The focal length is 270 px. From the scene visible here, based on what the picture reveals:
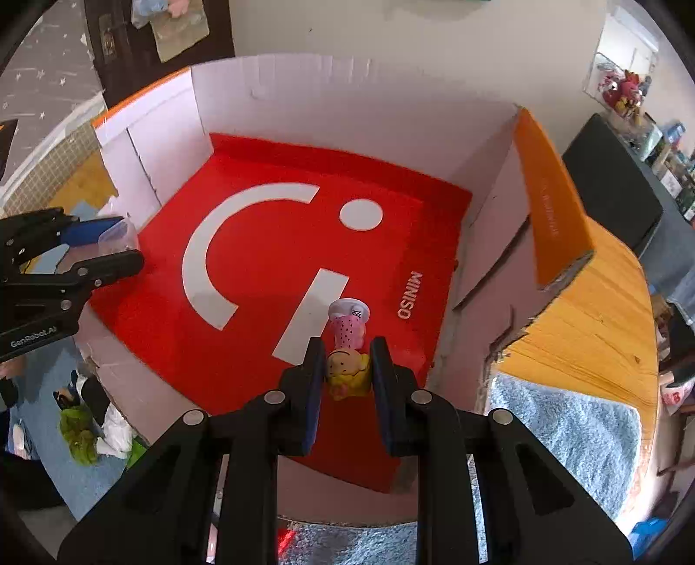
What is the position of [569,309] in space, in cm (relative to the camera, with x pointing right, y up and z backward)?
(19.8, -2.8, -17.5)

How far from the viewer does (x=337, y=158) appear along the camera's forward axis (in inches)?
8.88

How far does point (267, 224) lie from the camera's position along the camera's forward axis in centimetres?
20.2

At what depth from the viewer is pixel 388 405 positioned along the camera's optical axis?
7.3 cm

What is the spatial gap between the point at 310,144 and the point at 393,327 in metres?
0.176

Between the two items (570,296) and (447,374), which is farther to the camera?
(570,296)

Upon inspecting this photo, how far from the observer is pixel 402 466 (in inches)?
4.67

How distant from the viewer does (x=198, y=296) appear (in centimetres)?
16.8

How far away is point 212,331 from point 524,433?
0.557 feet

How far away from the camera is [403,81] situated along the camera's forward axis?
5.84 inches

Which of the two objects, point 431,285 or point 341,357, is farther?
point 431,285

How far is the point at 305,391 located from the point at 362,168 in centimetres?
19.8

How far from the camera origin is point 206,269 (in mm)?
179

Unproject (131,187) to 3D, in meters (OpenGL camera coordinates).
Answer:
(-0.207, 0.088, -0.187)

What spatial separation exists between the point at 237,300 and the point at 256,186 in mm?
116

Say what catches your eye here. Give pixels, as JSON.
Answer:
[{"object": "light blue towel", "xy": [565, 435]}]

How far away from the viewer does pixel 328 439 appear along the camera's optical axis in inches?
4.99

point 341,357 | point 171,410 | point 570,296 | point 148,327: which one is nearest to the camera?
point 341,357
